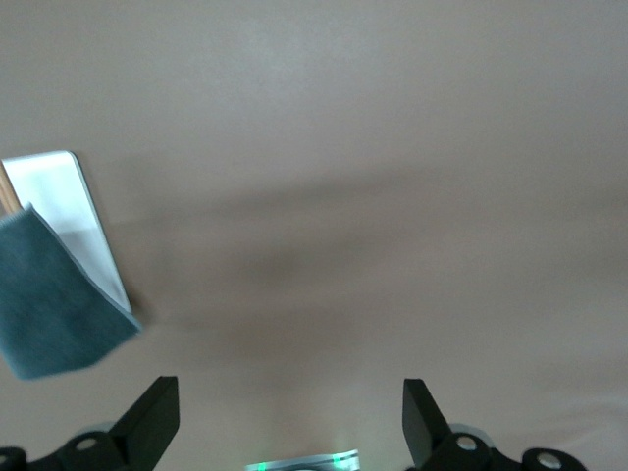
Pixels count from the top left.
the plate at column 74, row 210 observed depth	49.8 cm.
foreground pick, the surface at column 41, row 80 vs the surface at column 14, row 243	The surface at column 14, row 243.
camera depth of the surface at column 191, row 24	44.1 cm.
